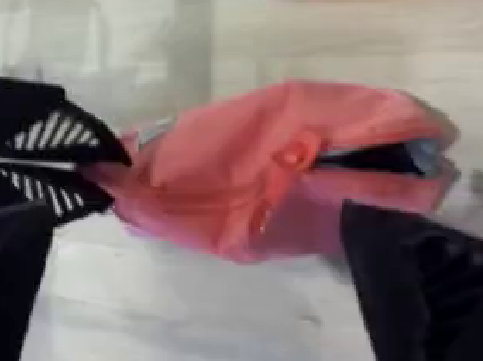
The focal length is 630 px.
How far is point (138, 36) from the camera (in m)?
0.46
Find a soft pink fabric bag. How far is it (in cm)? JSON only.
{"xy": [231, 188], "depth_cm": 36.0}
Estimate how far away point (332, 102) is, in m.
0.34
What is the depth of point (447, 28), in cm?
35.8
